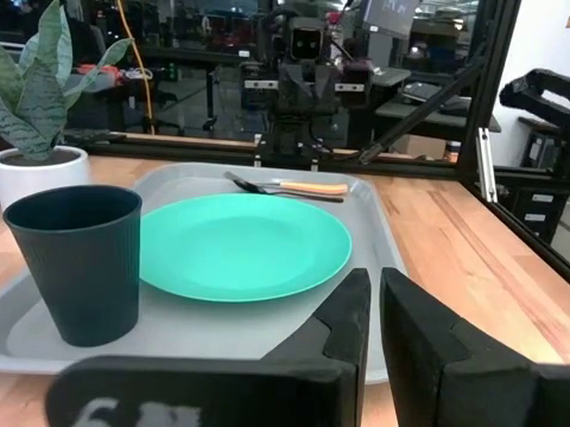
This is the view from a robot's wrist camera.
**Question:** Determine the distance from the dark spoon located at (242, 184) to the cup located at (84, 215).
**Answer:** 0.340 m

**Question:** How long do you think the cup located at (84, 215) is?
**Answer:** 0.122 m

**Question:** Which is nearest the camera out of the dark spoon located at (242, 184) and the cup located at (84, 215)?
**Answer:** the cup

